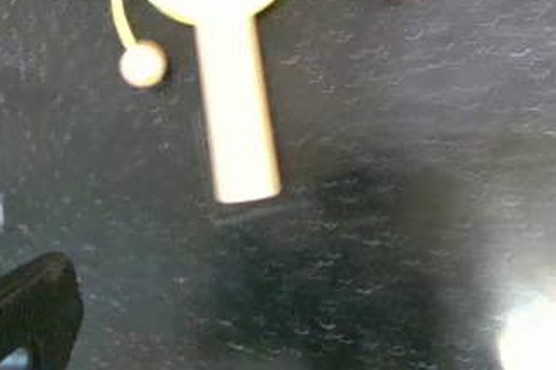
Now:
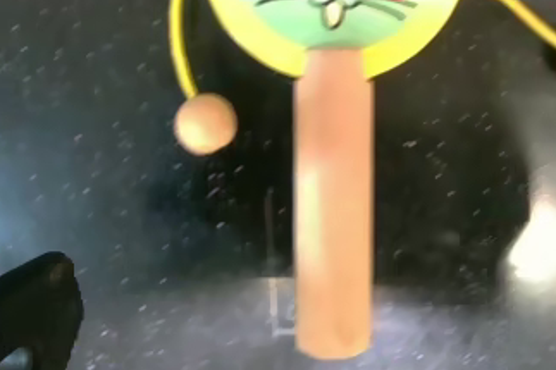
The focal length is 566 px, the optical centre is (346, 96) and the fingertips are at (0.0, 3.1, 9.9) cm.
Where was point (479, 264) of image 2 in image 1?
[363, 140]
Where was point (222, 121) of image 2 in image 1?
[156, 60]
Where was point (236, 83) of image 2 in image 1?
[164, 39]
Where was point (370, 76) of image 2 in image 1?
[251, 16]
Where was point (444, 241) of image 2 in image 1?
[333, 127]
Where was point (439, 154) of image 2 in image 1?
[314, 65]
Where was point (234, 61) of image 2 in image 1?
[161, 25]
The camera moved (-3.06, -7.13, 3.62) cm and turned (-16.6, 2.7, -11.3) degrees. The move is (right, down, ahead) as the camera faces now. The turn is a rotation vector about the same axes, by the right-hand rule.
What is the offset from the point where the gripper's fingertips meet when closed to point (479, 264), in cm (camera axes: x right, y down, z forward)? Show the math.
Same point in image 1: (363, 140)
Lens distortion: small
With the camera's turn undone = (363, 140) rotated by (16.6, -2.7, 11.3) degrees = (344, -25)
Disparity in y = -25 - 264 = -289 px
Pixels from centre = -25 - 96 = -121 px
Depth = (focal length · move down - pixels from centre · move ahead) / disparity = (566 · (-7.13) - (-121) · 3.62) / (-289) = (-4035.58 - (-438.02)) / (-289) = -3597.56 / (-289) = 12.4 cm
Right of the camera = (x - centre x) · depth / focal length = (479 - 346) · 12.4 / 566 = 2.9 cm
Down from the camera = (y - centre y) · depth / focal length = (264 - 96) · 12.4 / 566 = 3.7 cm
From the fingertips = (right, down, depth) - fingertips = (2.9, 3.7, 12.4) - (0.0, 3.1, 9.9) = (2.9, 0.6, 2.5) cm
Between the fingers? no
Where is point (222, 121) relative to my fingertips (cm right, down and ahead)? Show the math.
Same point in image 1: (156, 60)
Lens distortion: small
With the camera's turn undone = (156, 60) rotated by (16.6, -2.7, 11.3) degrees = (139, -158)
Disparity in y = -158 - 121 = -279 px
Pixels from centre = -158 - 96 = -254 px
Depth = (focal length · move down - pixels from centre · move ahead) / disparity = (566 · (-7.13) - (-254) · 3.62) / (-279) = (-4035.58 - (-919.48)) / (-279) = -3116.1 / (-279) = 11.2 cm
Right of the camera = (x - centre x) · depth / focal length = (222 - 346) · 11.2 / 566 = -2.5 cm
Down from the camera = (y - centre y) · depth / focal length = (121 - 96) · 11.2 / 566 = 0.5 cm
From the fingertips = (right, down, depth) - fingertips = (-2.5, 0.5, 11.2) - (0.0, 3.1, 9.9) = (-2.5, -2.6, 1.3) cm
Between the fingers? no
